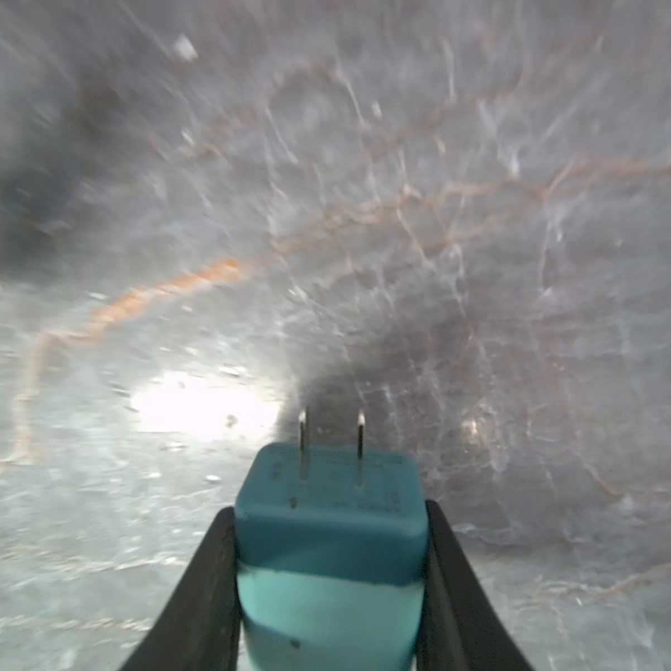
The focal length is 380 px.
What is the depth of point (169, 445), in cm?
12.5
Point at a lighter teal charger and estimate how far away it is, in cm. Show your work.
Location: (331, 506)
Edges: (236, 541), (427, 541)
Apparent span = 427 - 236 = 191 px
Real span ~ 3.9 cm
Depth = focal length * real span / apparent span = 380 * 3.9 / 191 = 7.8 cm
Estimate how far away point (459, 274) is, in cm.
10.1
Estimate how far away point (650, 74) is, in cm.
8.7
